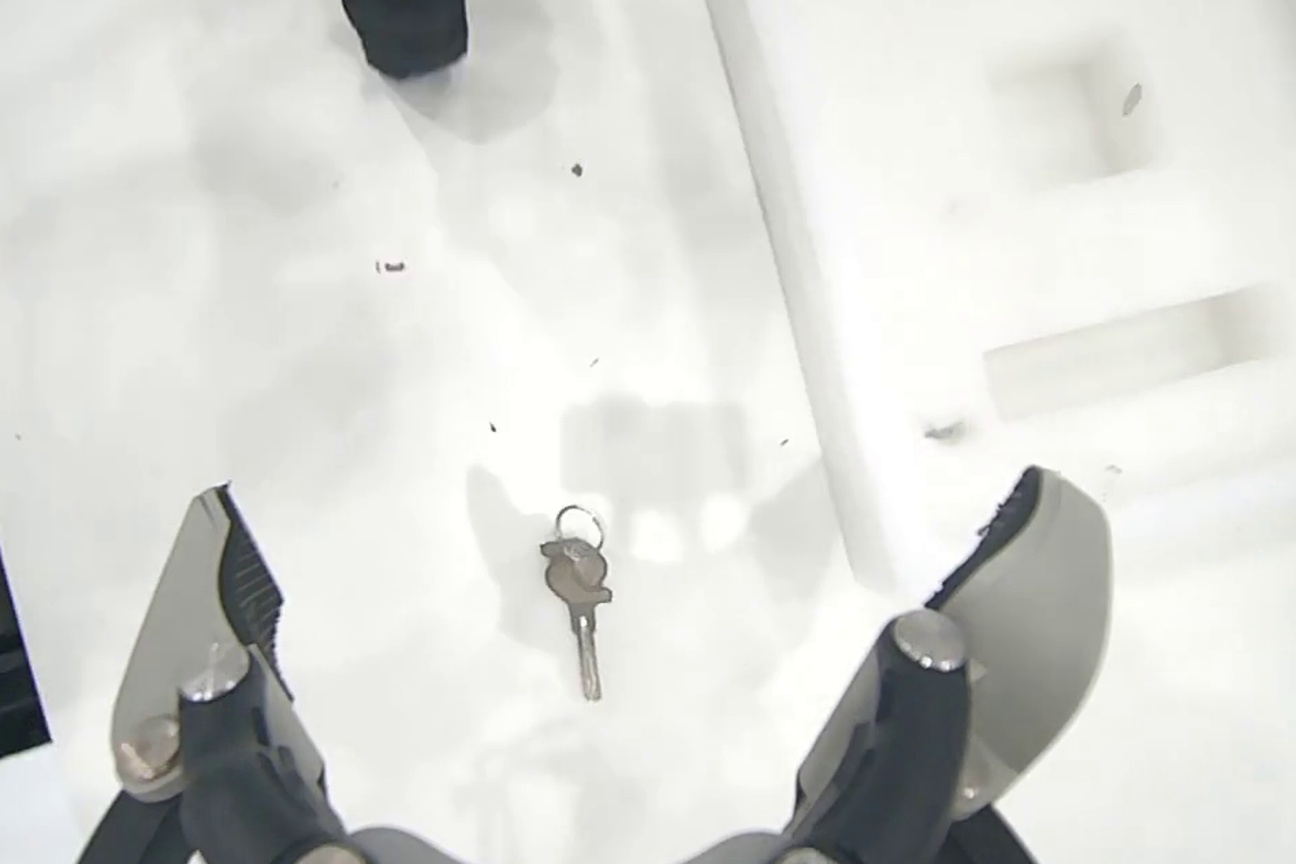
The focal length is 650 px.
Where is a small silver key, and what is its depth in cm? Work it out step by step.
Position in the image: (580, 596)
Opposite edges: (567, 506), (593, 700)
Span in pixels = sqrt((593 - 567)^2 + (700 - 506)^2) = 196 px
Actual span: about 7.7 cm
Distance = focal length * actual span / span in pixels = 650 * 7.7 / 196 = 25.5 cm
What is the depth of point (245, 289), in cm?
27.0
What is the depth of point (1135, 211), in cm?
20.9
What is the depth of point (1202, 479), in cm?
20.3
